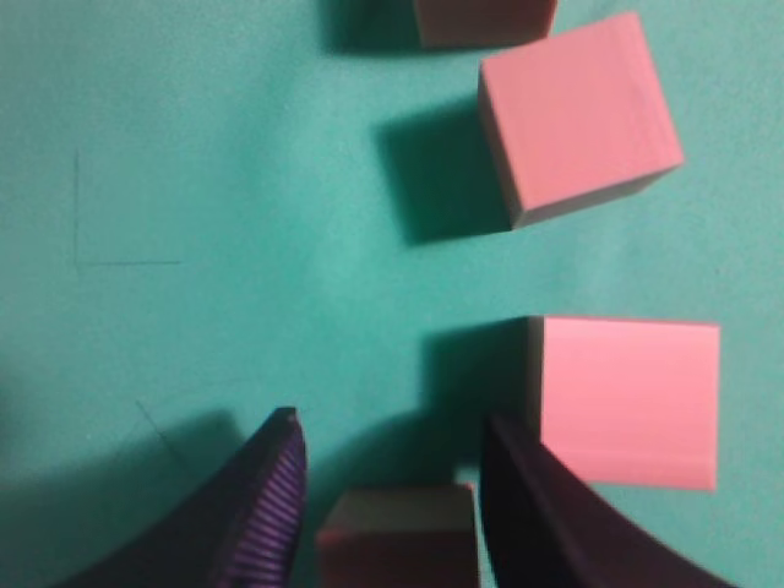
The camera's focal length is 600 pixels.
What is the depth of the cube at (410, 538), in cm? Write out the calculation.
Actual size ~ 2.8 cm
Endpoints: (318, 545), (475, 534)
Size in pixels = sqrt((475 - 318)**2 + (545 - 534)**2) = 157 px
Depth = focal length * actual size / size in pixels = 600 * 2.8 / 157 = 10.7 cm
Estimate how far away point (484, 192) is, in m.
0.141
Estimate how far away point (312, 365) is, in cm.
14.4
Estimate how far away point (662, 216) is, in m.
0.138
